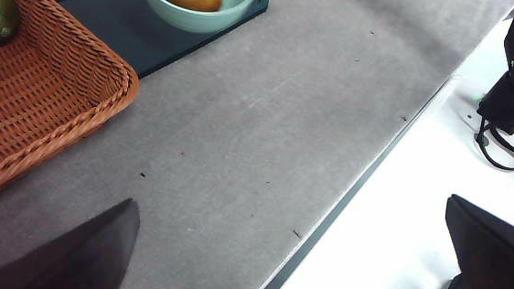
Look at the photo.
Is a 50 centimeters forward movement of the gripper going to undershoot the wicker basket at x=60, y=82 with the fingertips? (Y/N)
N

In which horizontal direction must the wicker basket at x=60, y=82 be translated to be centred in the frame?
right

